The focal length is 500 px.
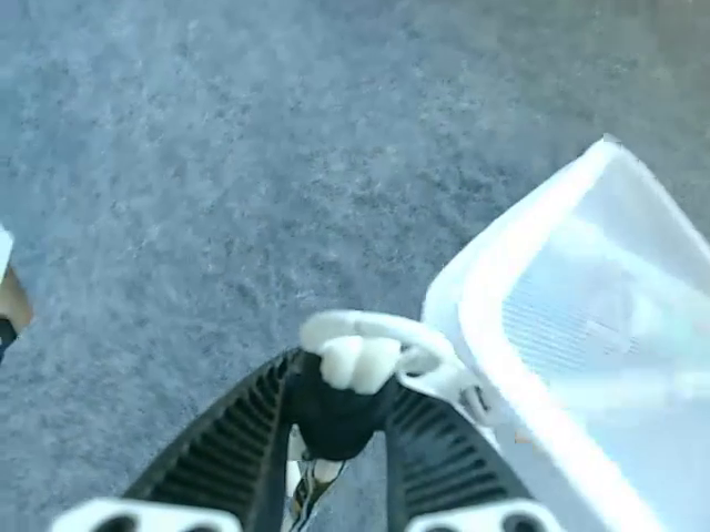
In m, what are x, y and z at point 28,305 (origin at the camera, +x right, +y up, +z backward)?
(-0.134, -0.015, -0.199)

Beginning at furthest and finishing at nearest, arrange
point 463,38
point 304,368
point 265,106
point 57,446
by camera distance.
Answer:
point 463,38, point 265,106, point 57,446, point 304,368

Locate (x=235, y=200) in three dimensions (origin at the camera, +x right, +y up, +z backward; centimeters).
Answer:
(-6.3, 3.2, -23.8)

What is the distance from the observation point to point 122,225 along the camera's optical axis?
0.726ft

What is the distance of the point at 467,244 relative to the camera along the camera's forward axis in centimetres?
24.9

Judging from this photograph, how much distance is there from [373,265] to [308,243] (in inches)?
1.26

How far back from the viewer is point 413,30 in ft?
1.040

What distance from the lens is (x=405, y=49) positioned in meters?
0.307

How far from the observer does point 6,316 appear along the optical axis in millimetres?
189

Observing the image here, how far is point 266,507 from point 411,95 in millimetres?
250

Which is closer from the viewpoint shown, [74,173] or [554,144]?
[74,173]

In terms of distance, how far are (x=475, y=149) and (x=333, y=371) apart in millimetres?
208

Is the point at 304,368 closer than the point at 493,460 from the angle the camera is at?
No

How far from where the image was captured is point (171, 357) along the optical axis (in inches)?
7.91

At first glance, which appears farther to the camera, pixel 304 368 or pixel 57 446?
pixel 57 446

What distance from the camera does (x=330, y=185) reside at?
251 mm

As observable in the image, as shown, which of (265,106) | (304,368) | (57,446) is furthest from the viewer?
(265,106)

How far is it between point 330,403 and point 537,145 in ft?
0.778

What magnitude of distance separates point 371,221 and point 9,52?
7.84 inches

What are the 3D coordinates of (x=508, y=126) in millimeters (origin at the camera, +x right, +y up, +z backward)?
(83, 82, -294)

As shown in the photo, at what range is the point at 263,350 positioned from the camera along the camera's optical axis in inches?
8.21

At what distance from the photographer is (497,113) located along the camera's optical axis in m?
0.297

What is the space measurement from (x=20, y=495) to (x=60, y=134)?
15.6 cm
